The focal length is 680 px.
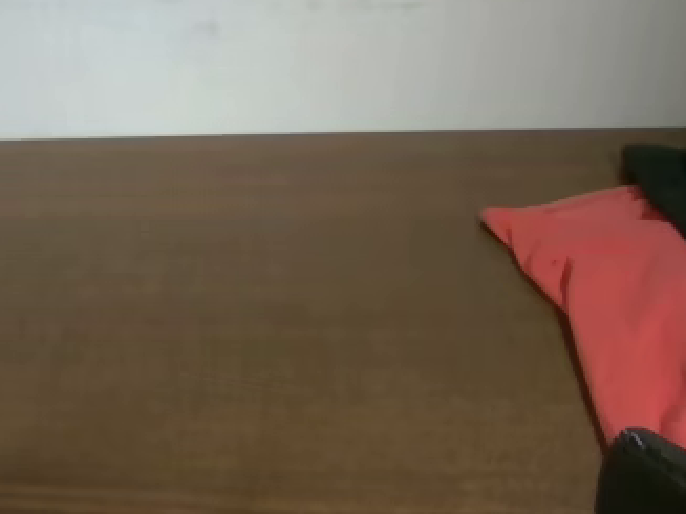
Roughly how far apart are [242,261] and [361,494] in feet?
0.641

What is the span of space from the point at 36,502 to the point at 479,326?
24.7 cm

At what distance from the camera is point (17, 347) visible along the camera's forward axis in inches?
14.83

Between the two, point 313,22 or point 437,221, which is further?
point 313,22

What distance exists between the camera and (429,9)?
58.0cm

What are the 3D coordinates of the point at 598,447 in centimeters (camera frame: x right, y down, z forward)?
(11.6, 8.7, 32.8)

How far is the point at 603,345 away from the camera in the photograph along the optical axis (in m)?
0.377

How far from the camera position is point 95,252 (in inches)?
18.12

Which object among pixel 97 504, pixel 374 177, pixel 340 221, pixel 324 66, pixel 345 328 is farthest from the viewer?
pixel 324 66

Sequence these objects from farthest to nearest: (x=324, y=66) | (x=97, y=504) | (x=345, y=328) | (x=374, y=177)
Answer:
(x=324, y=66) → (x=374, y=177) → (x=345, y=328) → (x=97, y=504)

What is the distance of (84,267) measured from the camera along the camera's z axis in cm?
44.5

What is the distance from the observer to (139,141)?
0.615 metres

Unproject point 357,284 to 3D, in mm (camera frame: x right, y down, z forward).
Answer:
(8, 17, 434)

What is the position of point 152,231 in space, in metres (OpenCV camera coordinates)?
(-0.138, -0.018, 0.482)

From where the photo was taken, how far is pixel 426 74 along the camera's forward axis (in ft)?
2.005

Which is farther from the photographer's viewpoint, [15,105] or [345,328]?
[15,105]

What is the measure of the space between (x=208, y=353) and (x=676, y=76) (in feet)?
1.637

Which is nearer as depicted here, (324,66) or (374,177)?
(374,177)

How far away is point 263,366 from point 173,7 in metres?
0.350

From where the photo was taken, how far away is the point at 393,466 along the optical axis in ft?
1.036

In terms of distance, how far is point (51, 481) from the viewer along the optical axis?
0.989 feet

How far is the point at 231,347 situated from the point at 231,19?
1.054 ft
